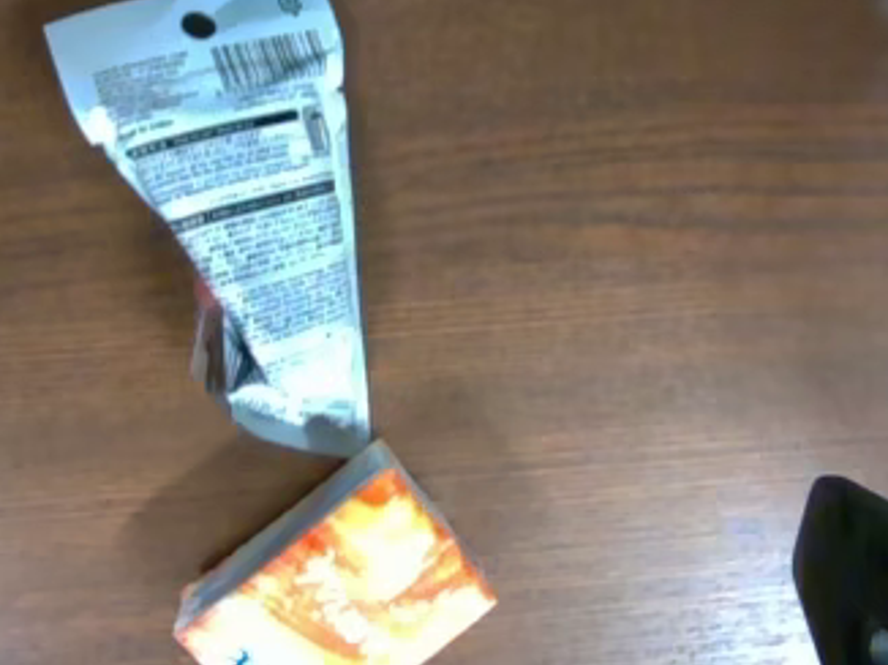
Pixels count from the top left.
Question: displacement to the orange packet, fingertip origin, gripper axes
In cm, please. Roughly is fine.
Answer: left: 0, down: 12, forward: 10

